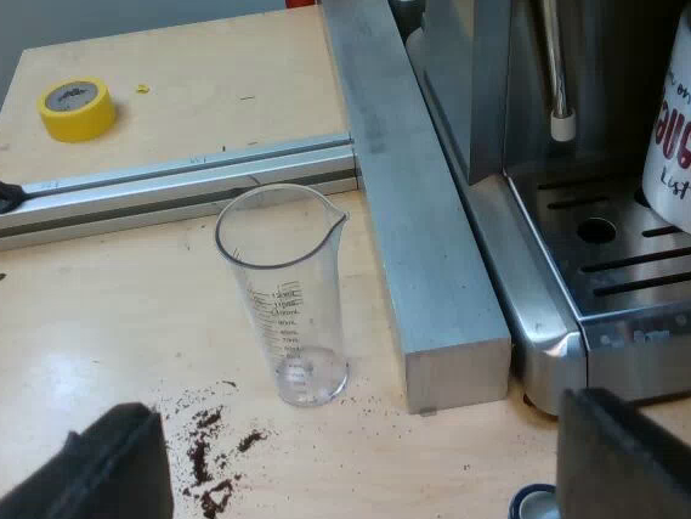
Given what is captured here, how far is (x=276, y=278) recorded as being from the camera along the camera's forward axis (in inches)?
12.31

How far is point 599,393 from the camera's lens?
112mm

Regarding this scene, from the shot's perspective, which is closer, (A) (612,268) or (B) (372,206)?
(A) (612,268)

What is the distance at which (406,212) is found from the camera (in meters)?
0.415

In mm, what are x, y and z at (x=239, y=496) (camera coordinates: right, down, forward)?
(-52, 116, 358)

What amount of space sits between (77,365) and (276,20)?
0.405m

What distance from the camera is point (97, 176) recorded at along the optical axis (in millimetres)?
522

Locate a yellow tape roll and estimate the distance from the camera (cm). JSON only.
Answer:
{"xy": [78, 108], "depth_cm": 58.6}

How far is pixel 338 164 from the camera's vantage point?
0.500 meters

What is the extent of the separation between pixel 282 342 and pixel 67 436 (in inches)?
5.19

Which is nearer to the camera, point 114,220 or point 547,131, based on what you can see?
point 547,131

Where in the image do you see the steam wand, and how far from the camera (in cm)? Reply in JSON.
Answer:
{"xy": [556, 63], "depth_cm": 36.7}

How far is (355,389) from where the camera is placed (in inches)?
15.55

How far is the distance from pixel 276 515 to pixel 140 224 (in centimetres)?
24.7

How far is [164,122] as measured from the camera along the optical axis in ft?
1.970

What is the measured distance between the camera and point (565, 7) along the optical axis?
355 mm

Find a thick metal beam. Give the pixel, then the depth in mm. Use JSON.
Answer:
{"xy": [412, 209], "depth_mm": 415}

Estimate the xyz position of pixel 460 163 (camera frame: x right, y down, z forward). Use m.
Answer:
(0.067, -0.056, 0.431)

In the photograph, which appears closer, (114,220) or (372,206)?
(372,206)

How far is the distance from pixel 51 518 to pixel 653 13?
1.203ft

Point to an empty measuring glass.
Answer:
[283,297]

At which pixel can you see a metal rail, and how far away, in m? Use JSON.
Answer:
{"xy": [151, 185], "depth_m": 0.502}

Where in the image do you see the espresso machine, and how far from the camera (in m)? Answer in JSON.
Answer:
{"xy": [514, 75], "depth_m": 0.379}
